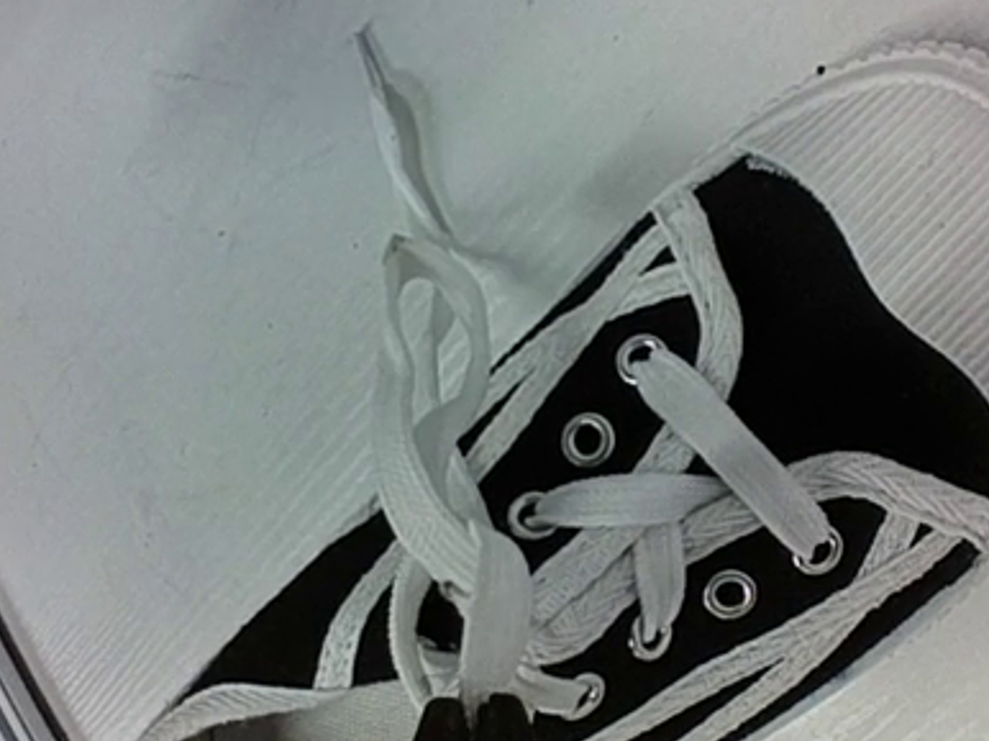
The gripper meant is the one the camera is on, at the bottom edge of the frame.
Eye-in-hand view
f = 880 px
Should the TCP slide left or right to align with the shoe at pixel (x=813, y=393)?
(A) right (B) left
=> A
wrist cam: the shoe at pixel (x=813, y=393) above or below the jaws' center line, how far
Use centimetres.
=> up by 1.1 centimeters
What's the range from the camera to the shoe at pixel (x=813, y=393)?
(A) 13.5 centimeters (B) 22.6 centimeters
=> A
